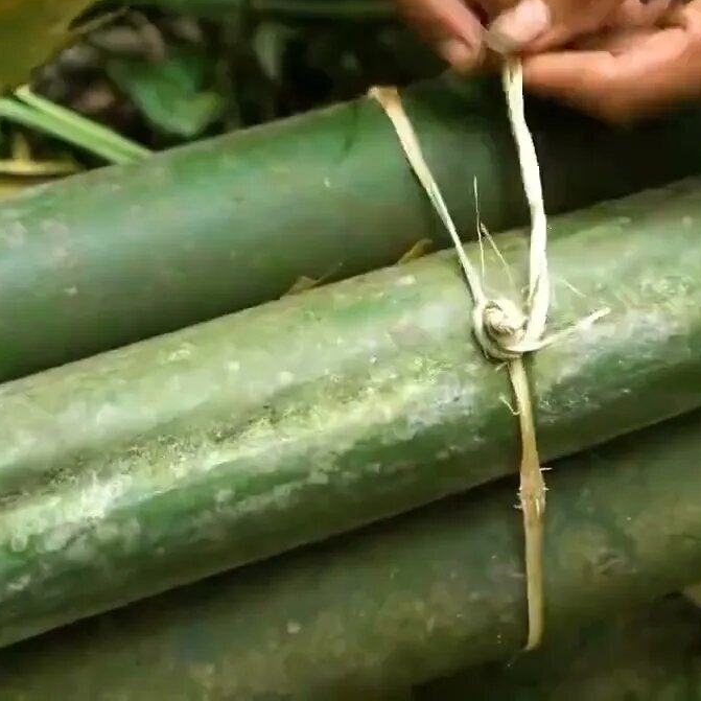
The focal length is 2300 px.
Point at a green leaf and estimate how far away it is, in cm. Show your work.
Position in the image: (171, 91)
Opposite edges: (111, 62), (222, 115)
Apparent size = √((222 - 111)² + (115 - 62)²) = 123 px
True size ≈ 5.5 cm
Distance = focal length · true size / apparent size = 2300 · 5.5 / 123 = 102.8 cm
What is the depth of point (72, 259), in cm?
86.0
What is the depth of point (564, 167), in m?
0.895
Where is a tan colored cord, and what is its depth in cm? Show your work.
Position in the image: (503, 313)
Opposite edges: (507, 64), (539, 643)
Apparent size = √((539 - 507)² + (643 - 64)²) = 580 px
True size ≈ 21.1 cm
Distance = focal length · true size / apparent size = 2300 · 21.1 / 580 = 83.7 cm
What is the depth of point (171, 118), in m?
1.021
